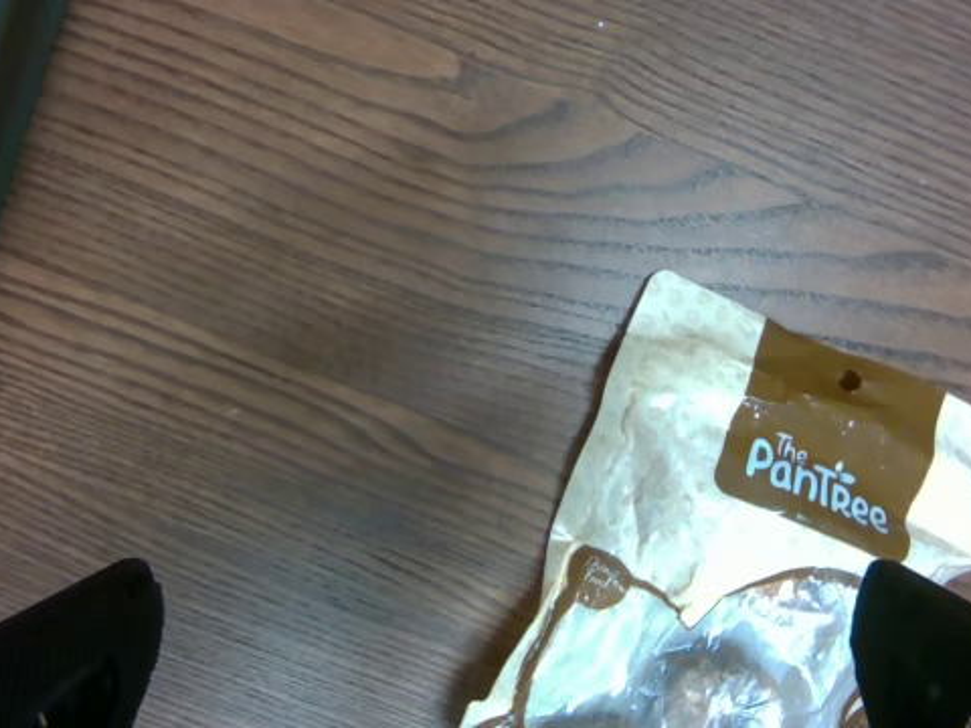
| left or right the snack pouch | Right. |
